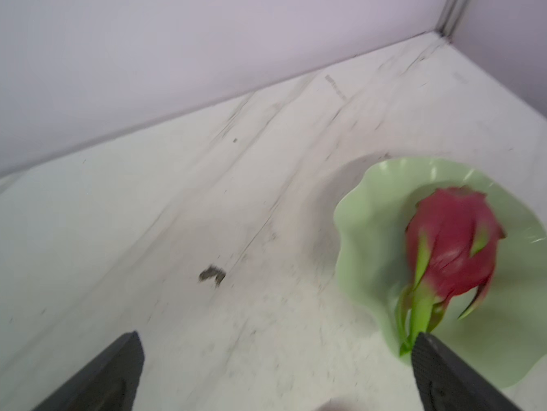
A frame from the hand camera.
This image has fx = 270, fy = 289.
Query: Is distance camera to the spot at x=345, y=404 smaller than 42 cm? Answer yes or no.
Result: Yes
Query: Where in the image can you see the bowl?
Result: x=361, y=207
